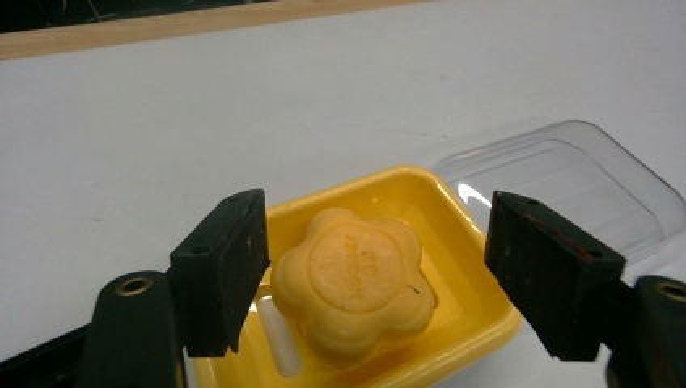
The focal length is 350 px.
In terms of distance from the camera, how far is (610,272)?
6.8 cm

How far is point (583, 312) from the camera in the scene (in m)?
0.071

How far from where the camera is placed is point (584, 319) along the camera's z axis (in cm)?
7.1

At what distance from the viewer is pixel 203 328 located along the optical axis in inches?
2.79

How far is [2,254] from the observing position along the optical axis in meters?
0.244

